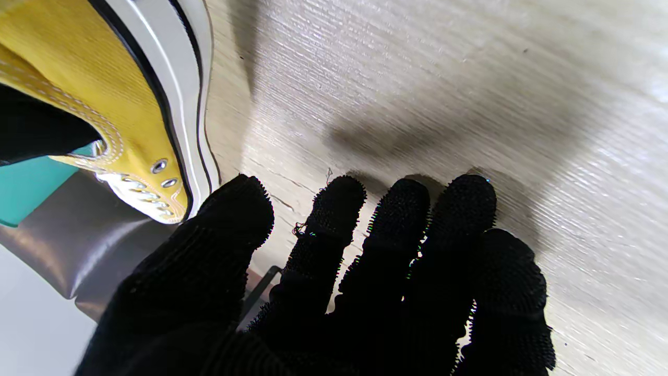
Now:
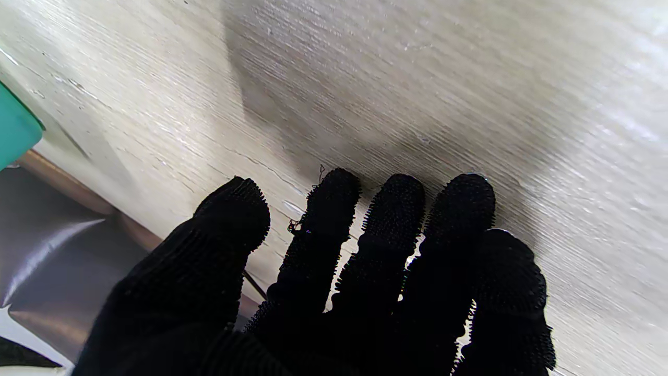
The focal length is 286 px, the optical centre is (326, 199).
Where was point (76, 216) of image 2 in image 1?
[128, 217]
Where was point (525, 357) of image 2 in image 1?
on the gripper
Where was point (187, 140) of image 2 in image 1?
[236, 164]
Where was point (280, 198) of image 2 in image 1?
hidden
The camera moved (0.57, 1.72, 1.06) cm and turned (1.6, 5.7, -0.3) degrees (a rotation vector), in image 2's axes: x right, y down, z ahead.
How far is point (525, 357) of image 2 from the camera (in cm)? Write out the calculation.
Match in image 1: it moves with the camera, so can't triangulate
Depth ≈ 7.2 cm
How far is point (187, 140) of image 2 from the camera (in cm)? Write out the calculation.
Match in image 1: (236, 164)
Lens distortion: small
Corrected for the turn = (236, 164) rotated by (-1.6, -5.7, 0.3) degrees = (204, 170)
Parallax in y = 170 - 140 = 30 px
Pixels from centre = 170 - 199 = -29 px
Depth = (focal length · move down - pixels from centre · move ahead) / parallax = (286 · 1.72 - (-29) · 1.06) / 30 = (491.92 - (-30.74)) / 30 = 522.66 / 30 = 17.4 cm
